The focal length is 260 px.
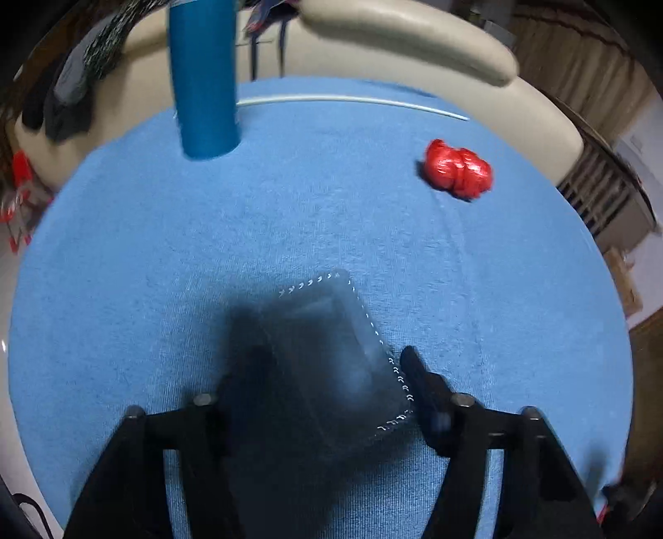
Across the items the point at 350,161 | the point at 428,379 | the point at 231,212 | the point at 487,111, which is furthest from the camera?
the point at 487,111

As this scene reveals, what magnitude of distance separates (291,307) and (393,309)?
6.1 cm

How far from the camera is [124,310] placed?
121 mm

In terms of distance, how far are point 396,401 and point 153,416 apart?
0.12 meters

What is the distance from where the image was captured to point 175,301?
0.13 metres

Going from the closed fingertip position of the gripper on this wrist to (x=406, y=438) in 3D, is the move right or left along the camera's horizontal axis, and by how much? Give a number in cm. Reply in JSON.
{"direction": "right", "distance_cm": 4.0}

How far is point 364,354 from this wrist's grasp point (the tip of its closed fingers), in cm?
1.9

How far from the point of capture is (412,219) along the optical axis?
197 millimetres

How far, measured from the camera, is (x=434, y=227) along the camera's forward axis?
0.20 meters

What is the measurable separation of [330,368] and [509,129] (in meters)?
0.73

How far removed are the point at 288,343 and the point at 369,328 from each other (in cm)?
4.6

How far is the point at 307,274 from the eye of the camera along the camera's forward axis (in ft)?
0.51

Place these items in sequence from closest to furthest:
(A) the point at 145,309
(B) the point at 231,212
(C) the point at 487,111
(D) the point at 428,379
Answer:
(D) the point at 428,379
(A) the point at 145,309
(B) the point at 231,212
(C) the point at 487,111

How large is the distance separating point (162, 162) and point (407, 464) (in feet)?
1.05

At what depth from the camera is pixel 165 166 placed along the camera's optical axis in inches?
7.65

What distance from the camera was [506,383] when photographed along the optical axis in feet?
0.44

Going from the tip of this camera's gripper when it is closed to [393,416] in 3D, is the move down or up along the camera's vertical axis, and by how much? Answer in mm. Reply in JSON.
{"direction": "down", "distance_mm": 34}

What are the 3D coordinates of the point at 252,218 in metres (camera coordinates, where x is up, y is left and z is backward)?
(0.048, 0.056, -0.172)

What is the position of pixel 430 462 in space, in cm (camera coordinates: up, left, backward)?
(-9.6, -5.4, -10.6)

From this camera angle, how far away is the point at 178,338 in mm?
121

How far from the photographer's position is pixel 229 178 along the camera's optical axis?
0.631 ft

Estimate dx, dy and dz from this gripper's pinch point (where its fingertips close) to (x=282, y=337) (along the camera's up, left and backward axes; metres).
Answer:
(0.007, 0.026, -0.002)

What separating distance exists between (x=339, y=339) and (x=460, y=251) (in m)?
0.13

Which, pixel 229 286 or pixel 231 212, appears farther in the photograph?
pixel 231 212

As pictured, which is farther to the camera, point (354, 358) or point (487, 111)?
point (487, 111)

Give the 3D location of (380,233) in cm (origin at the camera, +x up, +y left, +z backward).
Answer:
(3.9, -3.6, -18.2)
